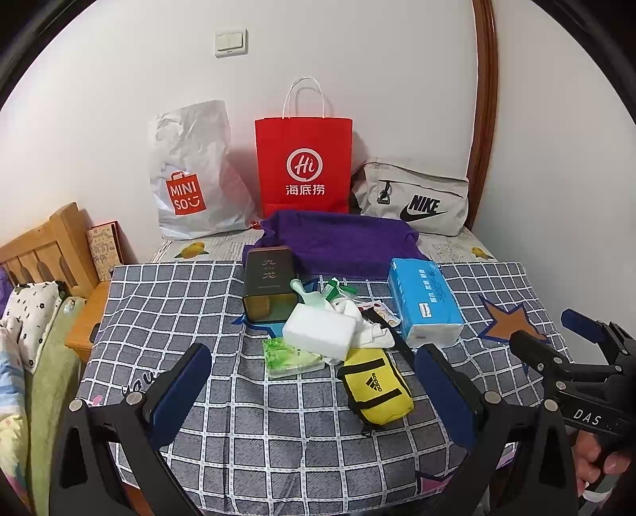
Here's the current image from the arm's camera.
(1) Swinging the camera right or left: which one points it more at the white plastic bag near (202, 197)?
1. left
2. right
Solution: 1. left
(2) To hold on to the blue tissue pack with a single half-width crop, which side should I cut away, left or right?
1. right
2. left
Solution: 2. left
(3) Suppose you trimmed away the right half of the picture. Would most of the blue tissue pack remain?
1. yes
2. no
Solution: 2. no
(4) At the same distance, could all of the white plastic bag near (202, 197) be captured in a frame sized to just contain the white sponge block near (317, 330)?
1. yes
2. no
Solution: 2. no
